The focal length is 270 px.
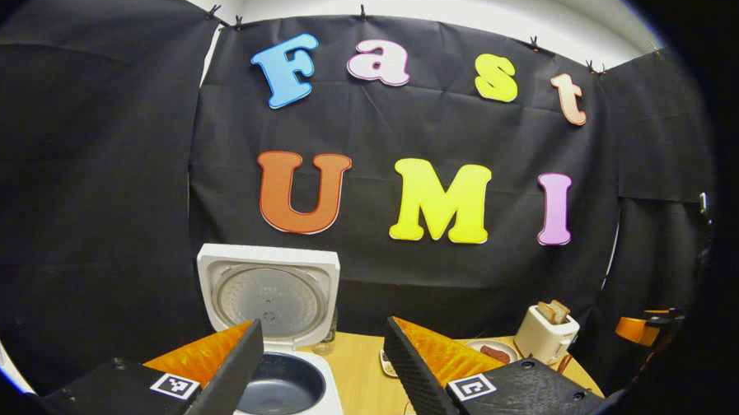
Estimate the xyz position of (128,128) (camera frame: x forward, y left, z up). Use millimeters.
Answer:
(458, 649, 256)

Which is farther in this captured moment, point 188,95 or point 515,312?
point 515,312

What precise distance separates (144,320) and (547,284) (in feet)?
4.369

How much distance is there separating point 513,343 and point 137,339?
3.797 feet

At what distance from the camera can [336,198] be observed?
0.805m

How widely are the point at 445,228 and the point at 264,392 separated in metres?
0.699

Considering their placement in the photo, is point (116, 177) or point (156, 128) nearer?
point (116, 177)

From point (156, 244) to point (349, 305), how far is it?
651 millimetres

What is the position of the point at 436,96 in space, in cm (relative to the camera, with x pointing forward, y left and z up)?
(78.4, -23.2, 41.3)

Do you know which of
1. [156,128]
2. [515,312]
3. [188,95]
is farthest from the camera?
[515,312]

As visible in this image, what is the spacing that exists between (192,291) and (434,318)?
2.746ft

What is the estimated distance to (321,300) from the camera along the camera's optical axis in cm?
38.9

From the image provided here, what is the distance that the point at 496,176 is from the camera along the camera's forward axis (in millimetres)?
798

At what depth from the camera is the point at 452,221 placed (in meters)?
0.805

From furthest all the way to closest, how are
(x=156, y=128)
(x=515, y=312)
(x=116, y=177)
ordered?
(x=515, y=312)
(x=156, y=128)
(x=116, y=177)

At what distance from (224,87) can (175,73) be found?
0.213m

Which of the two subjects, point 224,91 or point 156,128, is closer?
point 156,128

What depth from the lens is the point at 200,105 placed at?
73.4 cm

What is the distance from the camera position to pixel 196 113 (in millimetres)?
732

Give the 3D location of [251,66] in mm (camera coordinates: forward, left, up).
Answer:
(800, 432, 625)

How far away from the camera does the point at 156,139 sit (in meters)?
0.569

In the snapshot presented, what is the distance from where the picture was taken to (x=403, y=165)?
0.802 meters

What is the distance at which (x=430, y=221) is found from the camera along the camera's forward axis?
31.58 inches
